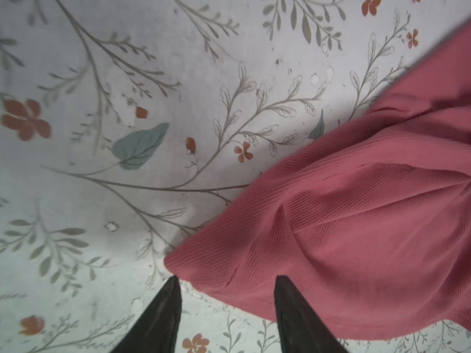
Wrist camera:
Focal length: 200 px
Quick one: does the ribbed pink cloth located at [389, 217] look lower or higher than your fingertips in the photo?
In the photo, the ribbed pink cloth located at [389, 217] appears higher than the fingertips.
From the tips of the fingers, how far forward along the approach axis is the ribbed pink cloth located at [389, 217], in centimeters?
5.9 cm.
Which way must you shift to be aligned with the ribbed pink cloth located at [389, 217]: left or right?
Looks like right.
